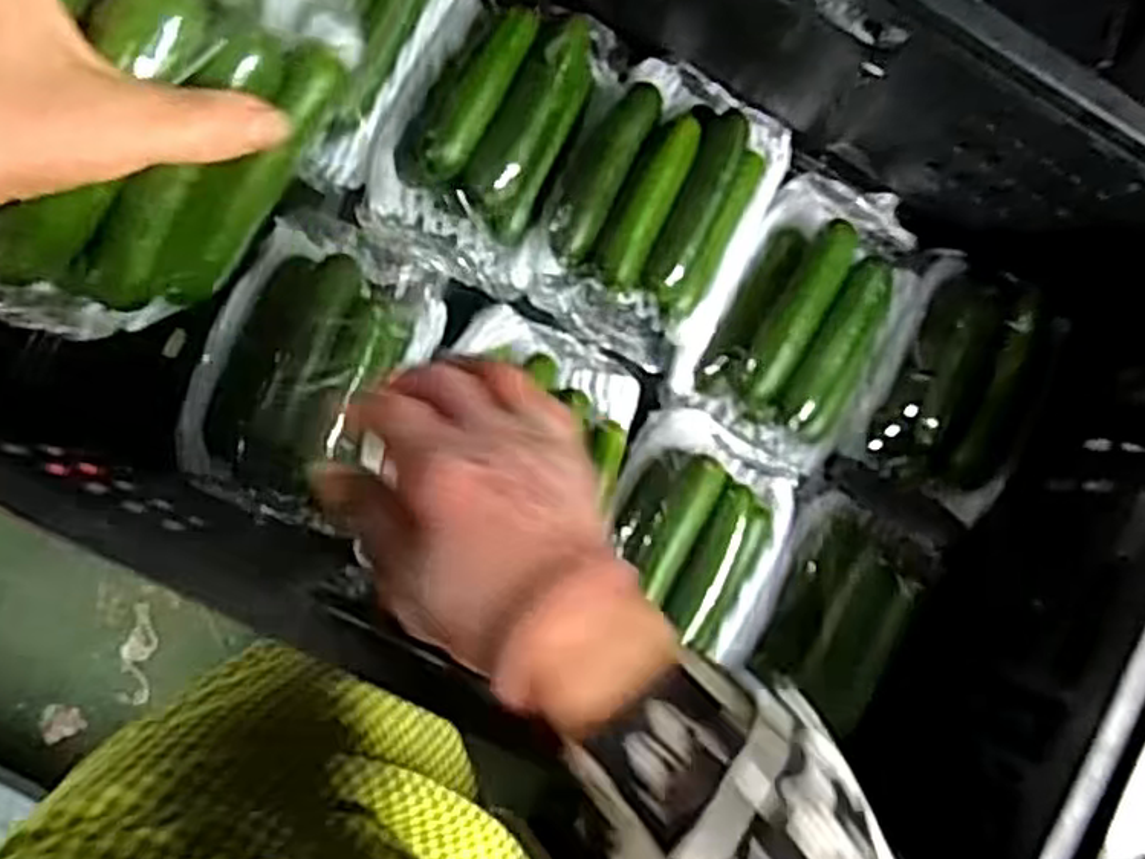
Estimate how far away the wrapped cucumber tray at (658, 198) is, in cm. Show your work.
Endpoints: (724, 87), (577, 337)
Actual span ≈ 17.8 cm
Apparent span = sqrt((724 - 577)^2 + (337 - 87)^2) = 290 px
Focal length ≈ 980 px
Depth = focal length * actual span / apparent span = 980 * 17.8 / 290 = 60.2 cm
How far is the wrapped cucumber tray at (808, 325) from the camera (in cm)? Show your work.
Endpoints: (884, 192), (735, 451)
Actual span ≈ 18.7 cm
Apparent span = sqrt((884 - 735)^2 + (451 - 192)^2) = 299 px
Depth = focal length * actual span / apparent span = 980 * 18.7 / 299 = 61.3 cm
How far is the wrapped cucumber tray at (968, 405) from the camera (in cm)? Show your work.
Endpoints: (1013, 275), (909, 489)
Actual span ≈ 15.3 cm
Apparent span = sqrt((1013 - 909)^2 + (489 - 275)^2) = 238 px
Depth = focal length * actual span / apparent span = 980 * 15.3 / 238 = 63.0 cm
